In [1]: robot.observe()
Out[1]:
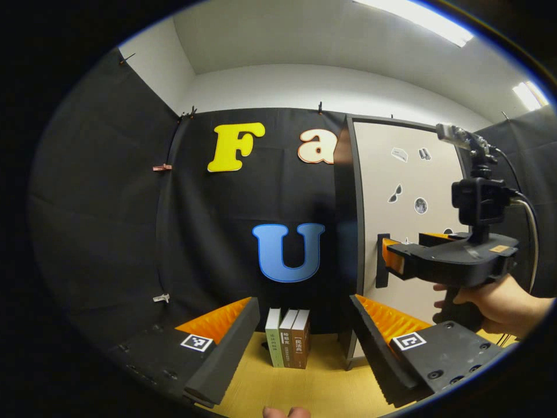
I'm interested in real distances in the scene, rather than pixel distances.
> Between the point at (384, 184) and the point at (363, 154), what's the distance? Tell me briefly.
Straight line: 4.1 inches.
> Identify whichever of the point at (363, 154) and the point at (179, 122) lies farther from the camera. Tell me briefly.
The point at (179, 122), I'd say.
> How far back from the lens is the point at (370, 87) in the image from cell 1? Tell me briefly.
38.8 inches or so.
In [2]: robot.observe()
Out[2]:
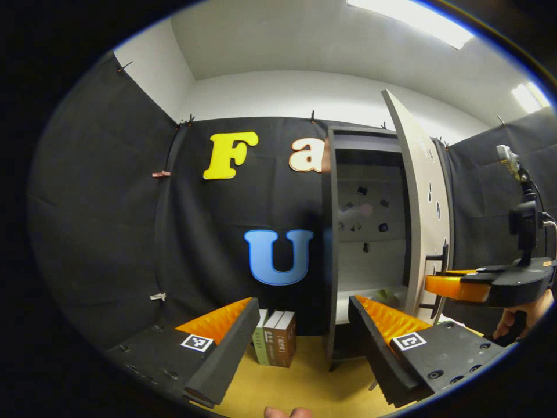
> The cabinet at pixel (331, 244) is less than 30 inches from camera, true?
yes
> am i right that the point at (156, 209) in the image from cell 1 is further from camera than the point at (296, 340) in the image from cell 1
yes
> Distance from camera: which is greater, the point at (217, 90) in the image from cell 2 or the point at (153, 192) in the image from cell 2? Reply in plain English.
Looks like the point at (217, 90) in the image from cell 2.
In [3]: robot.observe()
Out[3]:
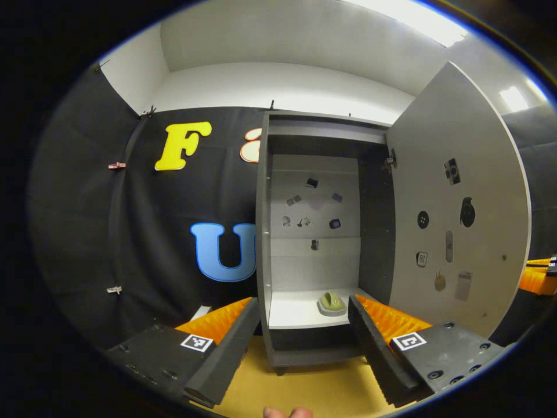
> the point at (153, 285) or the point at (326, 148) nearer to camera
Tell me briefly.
The point at (326, 148) is closest.
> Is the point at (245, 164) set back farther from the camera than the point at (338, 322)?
yes
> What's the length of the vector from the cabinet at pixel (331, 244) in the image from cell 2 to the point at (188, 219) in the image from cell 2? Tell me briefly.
I'd say 28.0 inches.
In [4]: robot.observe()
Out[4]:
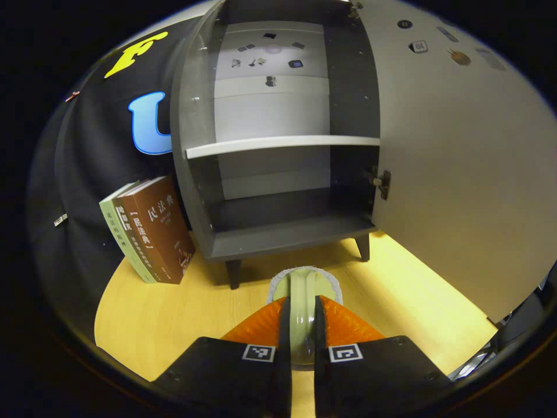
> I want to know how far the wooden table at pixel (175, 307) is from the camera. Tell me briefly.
12.6 inches from the camera.
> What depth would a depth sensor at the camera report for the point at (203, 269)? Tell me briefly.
It's roughly 17.9 inches from the lens.
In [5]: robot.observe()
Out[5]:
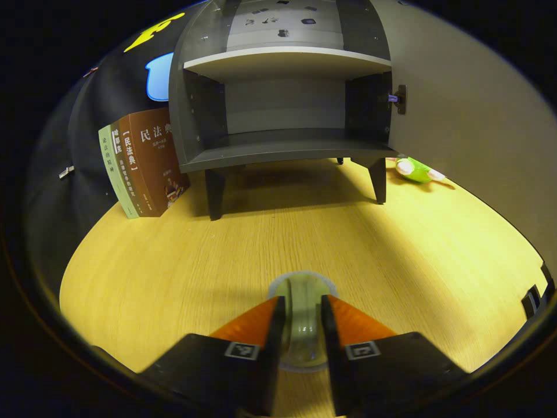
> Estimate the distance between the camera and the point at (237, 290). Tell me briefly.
Its depth is about 8.2 inches.
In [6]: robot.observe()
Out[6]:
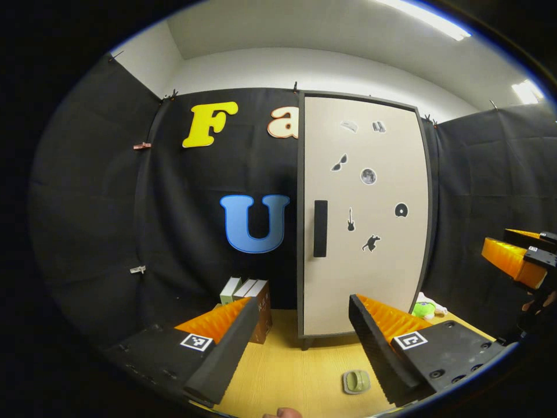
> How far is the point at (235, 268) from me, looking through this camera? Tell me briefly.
It's 34.3 inches away.
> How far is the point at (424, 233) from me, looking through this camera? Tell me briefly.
Close to 15.6 inches.
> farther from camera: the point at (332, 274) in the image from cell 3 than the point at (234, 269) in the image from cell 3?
no
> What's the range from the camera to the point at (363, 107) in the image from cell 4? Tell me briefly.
Roughly 12.7 inches.
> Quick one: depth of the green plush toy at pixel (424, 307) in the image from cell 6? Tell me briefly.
It's about 17.9 inches away.
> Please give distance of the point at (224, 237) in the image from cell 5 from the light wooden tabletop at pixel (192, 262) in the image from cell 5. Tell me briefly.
Somewhere around 2.9 inches.
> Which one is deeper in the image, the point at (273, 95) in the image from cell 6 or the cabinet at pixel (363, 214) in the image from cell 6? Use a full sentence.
The point at (273, 95) in the image from cell 6 lies farther out.
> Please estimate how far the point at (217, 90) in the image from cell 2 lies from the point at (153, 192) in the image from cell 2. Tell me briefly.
My estimate is 39.2 inches.
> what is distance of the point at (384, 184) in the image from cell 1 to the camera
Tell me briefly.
Its depth is about 16.1 inches.
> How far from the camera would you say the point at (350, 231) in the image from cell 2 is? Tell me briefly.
It's roughly 28.6 inches from the lens.
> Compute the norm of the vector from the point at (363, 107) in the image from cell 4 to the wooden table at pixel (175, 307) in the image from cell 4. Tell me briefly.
My estimate is 26.3 inches.
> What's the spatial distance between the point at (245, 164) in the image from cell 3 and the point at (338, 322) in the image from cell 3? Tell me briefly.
About 33.1 inches, straight-line.
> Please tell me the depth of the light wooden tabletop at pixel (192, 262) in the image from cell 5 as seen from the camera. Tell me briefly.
10.0 inches.
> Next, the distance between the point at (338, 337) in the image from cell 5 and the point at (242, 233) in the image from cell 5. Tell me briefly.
approx 9.8 inches
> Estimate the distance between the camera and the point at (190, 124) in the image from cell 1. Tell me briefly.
36.1 inches, roughly.
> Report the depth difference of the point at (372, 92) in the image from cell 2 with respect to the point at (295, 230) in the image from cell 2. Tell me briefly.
Something like 6.4 inches.
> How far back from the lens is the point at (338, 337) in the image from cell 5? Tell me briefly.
3.0 inches from the camera.
